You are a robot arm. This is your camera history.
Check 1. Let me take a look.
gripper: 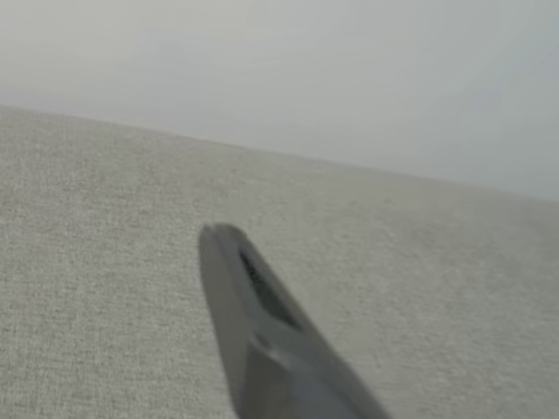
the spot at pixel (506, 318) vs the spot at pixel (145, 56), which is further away spot at pixel (145, 56)
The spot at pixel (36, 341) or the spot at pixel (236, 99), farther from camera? spot at pixel (236, 99)
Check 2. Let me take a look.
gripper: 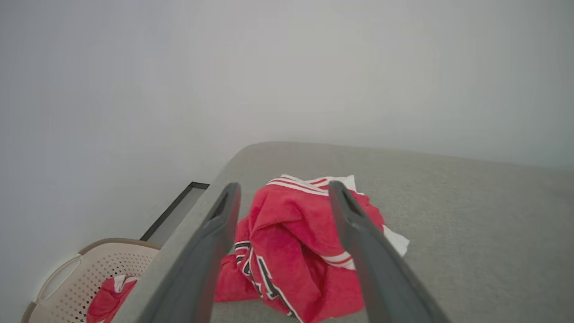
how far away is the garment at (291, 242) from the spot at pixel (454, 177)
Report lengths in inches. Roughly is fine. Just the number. 12
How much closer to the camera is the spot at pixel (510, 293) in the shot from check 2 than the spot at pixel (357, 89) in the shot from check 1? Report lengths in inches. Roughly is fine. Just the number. 17
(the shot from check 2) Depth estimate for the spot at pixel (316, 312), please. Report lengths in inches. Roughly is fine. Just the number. 7
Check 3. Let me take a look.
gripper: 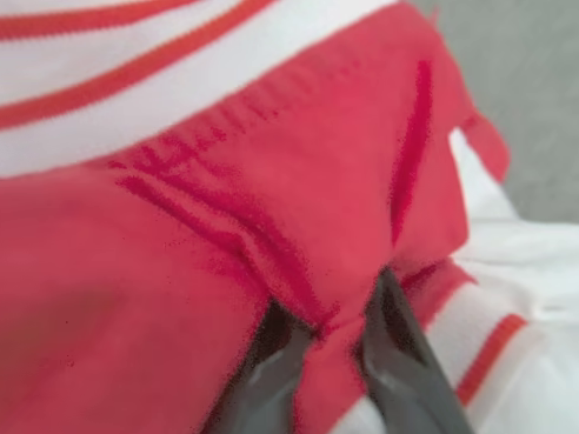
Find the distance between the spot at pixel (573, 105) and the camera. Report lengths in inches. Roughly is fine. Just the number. 7
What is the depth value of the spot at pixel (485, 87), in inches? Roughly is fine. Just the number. 7
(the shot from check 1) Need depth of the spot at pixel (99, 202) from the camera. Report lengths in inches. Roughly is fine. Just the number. 13
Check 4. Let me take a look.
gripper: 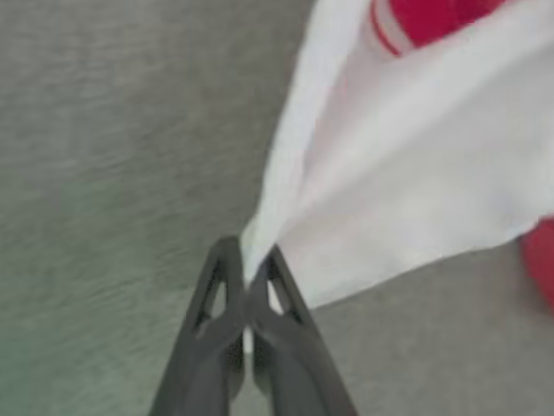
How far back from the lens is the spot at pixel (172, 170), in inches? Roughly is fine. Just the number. 6
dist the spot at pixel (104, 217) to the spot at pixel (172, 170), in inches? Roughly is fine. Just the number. 1
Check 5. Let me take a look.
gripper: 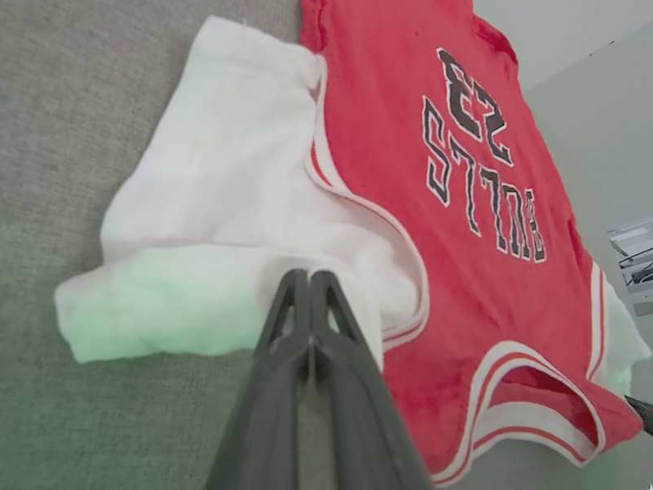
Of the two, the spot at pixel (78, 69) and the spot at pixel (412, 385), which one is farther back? spot at pixel (412, 385)
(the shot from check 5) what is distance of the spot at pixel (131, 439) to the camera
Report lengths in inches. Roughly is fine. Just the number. 4
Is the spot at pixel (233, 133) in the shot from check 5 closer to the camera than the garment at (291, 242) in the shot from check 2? yes
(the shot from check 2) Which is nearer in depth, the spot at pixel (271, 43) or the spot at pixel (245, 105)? spot at pixel (271, 43)
